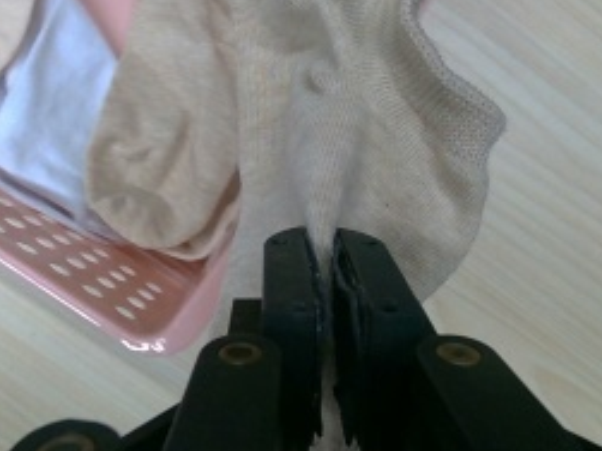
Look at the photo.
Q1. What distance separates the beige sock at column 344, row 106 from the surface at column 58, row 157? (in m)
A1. Estimated: 0.156 meters.

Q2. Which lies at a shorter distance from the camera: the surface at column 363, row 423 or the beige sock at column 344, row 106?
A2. The surface at column 363, row 423, by the look of it.

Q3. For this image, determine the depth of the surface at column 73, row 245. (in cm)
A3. 22.9 centimeters, roughly.

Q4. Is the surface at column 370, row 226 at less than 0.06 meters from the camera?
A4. No.

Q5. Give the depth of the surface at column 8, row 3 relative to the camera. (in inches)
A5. Approximately 9.0 inches.

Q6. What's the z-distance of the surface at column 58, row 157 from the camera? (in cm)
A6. Maybe 23.7 centimeters.

